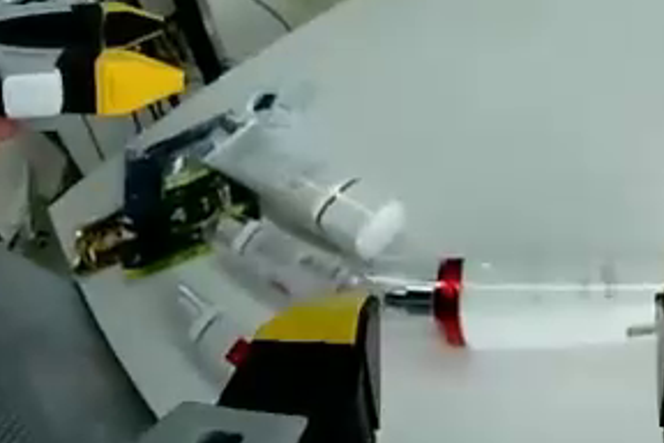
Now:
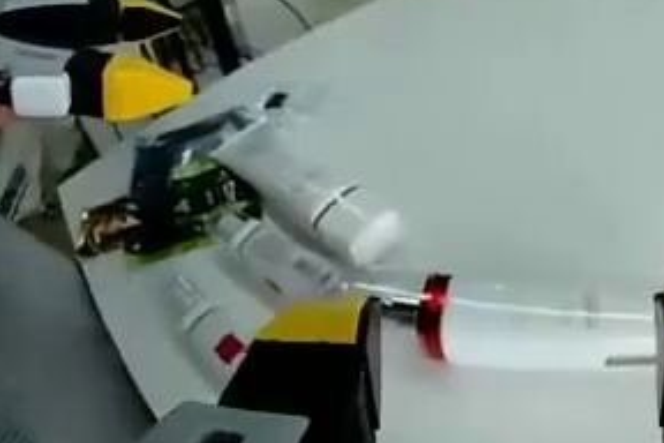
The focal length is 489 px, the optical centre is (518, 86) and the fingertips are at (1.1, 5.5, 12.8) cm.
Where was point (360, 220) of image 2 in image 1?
[363, 213]
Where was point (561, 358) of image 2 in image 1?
[579, 334]
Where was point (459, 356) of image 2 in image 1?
[476, 340]
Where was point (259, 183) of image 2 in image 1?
[255, 184]
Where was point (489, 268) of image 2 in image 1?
[495, 251]
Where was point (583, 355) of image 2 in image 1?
[603, 329]
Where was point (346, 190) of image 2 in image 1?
[345, 185]
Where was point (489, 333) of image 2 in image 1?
[506, 314]
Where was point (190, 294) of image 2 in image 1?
[194, 302]
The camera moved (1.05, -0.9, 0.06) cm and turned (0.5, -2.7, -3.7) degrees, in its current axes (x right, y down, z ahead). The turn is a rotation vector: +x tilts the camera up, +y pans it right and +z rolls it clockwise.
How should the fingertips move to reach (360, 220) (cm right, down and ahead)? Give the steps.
Match in image 1: (363, 213)
Lens distortion: large, but it mostly cancels out here
Corrected for the turn = (363, 213) rotated by (-0.5, 2.7, 3.7) degrees = (380, 206)
Disparity in x = 380 - 360 = 20 px
Pixels from centre = 380 - 518 = -138 px
Depth = (focal length × move right - pixels from centre × move ahead) / disparity = (489 × 1.05 - (-138) × 0.06) / 20 = (513.45 - (-8.28)) / 20 = 521.73 / 20 = 26.1 cm
Right of the camera ≈ -9.0 cm
Down from the camera ≈ 7.6 cm
Offset = (right, down, depth) - fingertips = (-9.0, 7.6, 26.1) - (1.1, 5.5, 12.8) = (-10.1, 2.1, 13.3) cm
Between the fingers? no
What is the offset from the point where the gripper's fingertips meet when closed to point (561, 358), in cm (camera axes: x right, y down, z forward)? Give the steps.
Match in image 1: (579, 334)
Lens distortion: large, but it mostly cancels out here
Corrected for the turn = (579, 334) rotated by (-0.5, 2.7, 3.7) degrees = (586, 345)
Disparity in x = 586 - 561 = 25 px
Pixels from centre = 586 - 518 = 68 px
Depth = (focal length × move right - pixels from centre × move ahead) / disparity = (489 × 1.05 - 68 × 0.06) / 25 = (513.45 - 4.08) / 25 = 509.37 / 25 = 20.4 cm
Right of the camera ≈ 2.0 cm
Down from the camera ≈ 12.8 cm
Offset = (right, down, depth) - fingertips = (2.0, 12.8, 20.4) - (1.1, 5.5, 12.8) = (0.9, 7.3, 7.6) cm
Between the fingers? no
